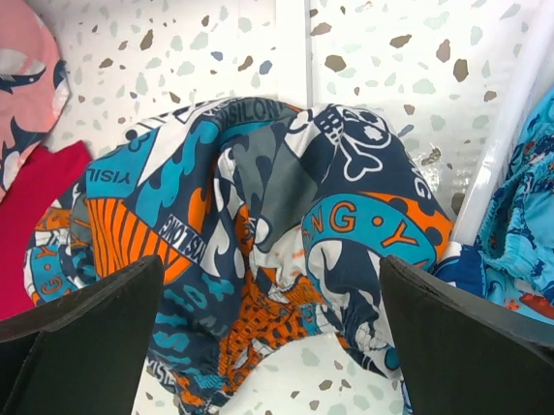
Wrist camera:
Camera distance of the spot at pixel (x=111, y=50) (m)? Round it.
0.44 metres
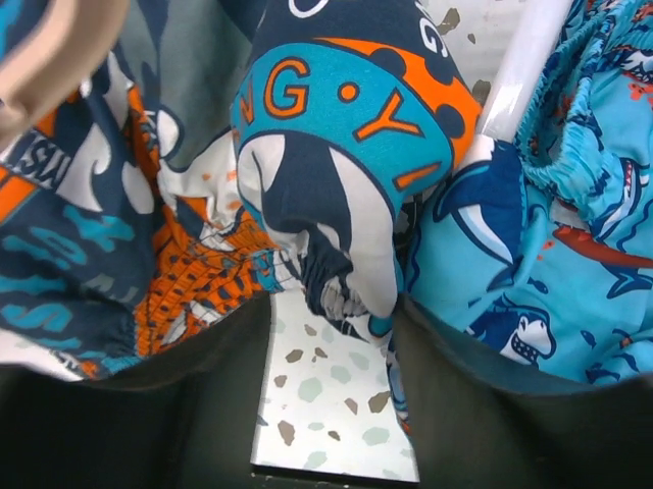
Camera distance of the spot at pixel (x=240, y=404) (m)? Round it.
0.10 metres
